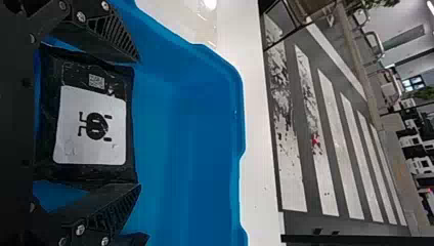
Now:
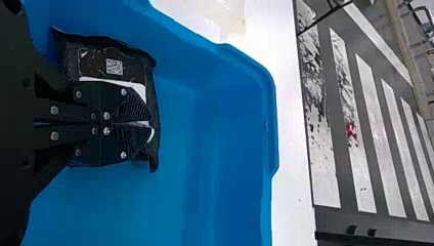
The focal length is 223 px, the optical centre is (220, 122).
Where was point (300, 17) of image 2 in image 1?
[268, 34]
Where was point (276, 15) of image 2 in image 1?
[245, 27]
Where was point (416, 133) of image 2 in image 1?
[370, 142]
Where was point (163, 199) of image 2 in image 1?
[142, 179]
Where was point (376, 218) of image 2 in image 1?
[338, 221]
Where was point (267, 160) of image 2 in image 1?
[235, 143]
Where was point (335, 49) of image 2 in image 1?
[299, 64]
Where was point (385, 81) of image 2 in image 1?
[343, 95]
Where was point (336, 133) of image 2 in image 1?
[302, 142]
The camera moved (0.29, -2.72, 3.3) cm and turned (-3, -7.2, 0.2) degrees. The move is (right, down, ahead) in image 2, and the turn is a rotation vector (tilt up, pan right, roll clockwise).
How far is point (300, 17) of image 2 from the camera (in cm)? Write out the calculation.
Same point in image 1: (268, 34)
Lens distortion: small
With the camera's turn undone = (268, 34) rotated by (3, 7.2, -0.2) degrees = (299, 16)
Disparity in x = 299 − 300 = -1 px, too small to triangulate
Estimated depth ≈ 242.1 cm
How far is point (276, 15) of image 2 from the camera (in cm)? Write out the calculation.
Same point in image 1: (245, 27)
Lens distortion: small
With the camera's turn undone = (245, 27) rotated by (3, 7.2, -0.2) degrees = (275, 10)
Disparity in y = 10 − 15 = -5 px, too small to triangulate
Estimated depth ≈ 47.9 cm
